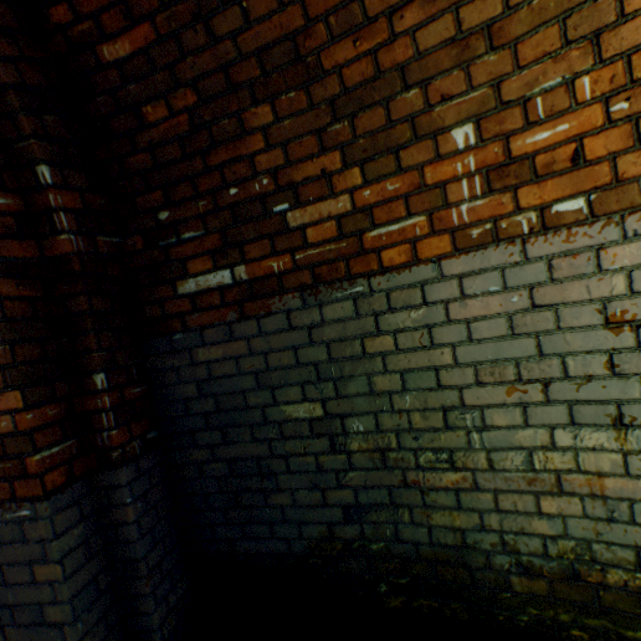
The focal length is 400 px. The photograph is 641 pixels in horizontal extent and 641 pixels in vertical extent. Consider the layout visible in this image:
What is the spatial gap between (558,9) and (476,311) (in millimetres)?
1006

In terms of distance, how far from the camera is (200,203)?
2.05m

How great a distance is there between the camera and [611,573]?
1462 millimetres

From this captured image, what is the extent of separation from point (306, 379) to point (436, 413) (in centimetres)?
64

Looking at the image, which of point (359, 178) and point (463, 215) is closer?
point (463, 215)

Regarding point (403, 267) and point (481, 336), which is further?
point (403, 267)

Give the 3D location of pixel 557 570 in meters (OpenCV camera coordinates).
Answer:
(0.97, 1.03, 1.56)

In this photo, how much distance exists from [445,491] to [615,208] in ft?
4.20

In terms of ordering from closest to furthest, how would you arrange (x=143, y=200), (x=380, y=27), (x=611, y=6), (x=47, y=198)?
(x=611, y=6)
(x=380, y=27)
(x=47, y=198)
(x=143, y=200)

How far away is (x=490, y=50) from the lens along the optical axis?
1.48 metres

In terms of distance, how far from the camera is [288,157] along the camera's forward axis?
1.87 m

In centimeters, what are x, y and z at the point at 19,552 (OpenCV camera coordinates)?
(-129, 100, 163)

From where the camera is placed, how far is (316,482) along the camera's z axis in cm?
199

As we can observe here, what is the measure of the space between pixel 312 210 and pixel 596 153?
3.55 ft

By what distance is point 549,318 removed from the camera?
4.94 ft

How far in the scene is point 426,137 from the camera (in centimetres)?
162

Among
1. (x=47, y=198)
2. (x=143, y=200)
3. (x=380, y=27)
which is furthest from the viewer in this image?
(x=143, y=200)

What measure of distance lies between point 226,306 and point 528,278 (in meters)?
1.40

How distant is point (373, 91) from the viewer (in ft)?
5.50

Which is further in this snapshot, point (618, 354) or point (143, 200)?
point (143, 200)

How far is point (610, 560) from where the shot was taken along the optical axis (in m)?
1.46

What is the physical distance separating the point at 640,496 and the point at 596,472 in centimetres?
14

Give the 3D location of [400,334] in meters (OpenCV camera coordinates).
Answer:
(0.36, 0.07, 1.78)
